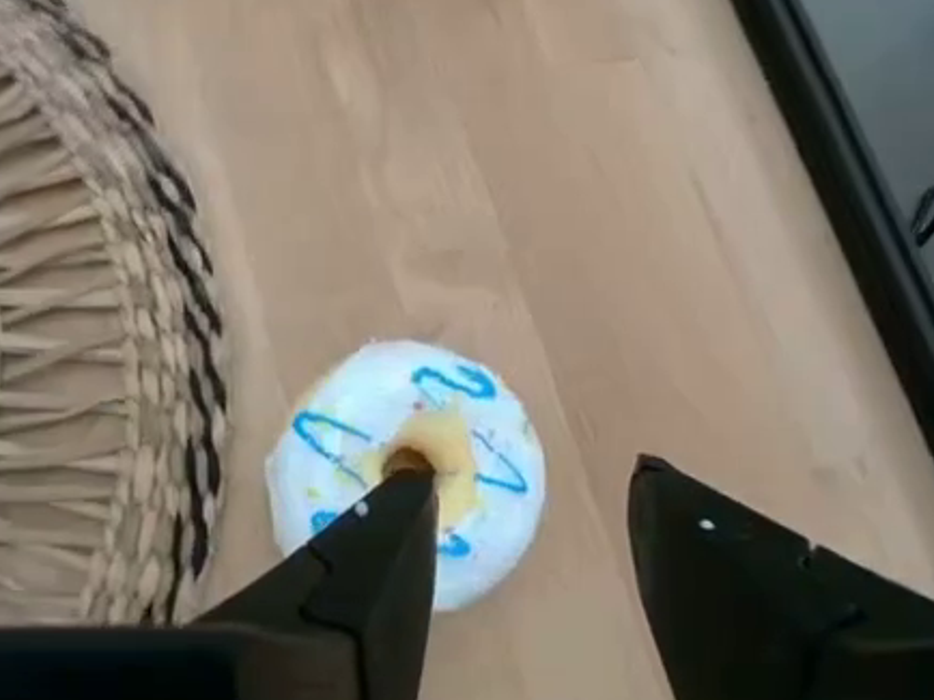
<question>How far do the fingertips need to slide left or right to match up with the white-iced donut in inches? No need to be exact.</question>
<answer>left by 1</answer>
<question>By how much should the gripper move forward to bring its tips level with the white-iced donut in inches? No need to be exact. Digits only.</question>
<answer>4</answer>
